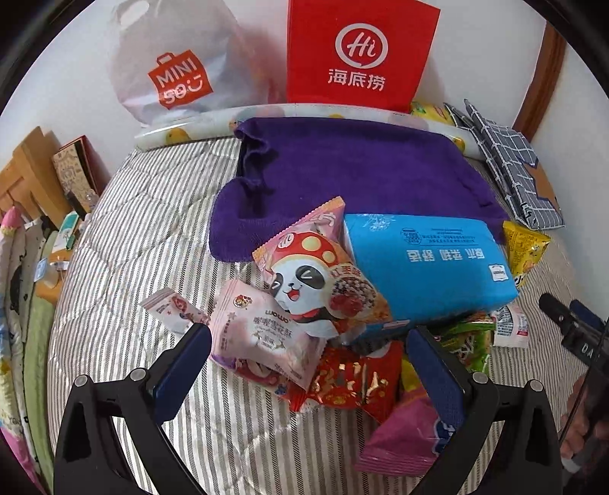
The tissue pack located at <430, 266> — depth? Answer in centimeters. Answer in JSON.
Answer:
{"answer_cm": 14.5}
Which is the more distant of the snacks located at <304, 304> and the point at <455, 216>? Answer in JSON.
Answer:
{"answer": "point at <455, 216>"}
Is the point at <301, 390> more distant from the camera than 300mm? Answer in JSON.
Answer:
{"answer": false}
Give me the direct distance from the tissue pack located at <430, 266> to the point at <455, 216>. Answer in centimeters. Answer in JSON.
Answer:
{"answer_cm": 16.0}
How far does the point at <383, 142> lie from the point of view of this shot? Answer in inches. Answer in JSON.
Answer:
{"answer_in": 12.8}
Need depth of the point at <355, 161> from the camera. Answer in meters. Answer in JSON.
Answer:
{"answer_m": 0.295}
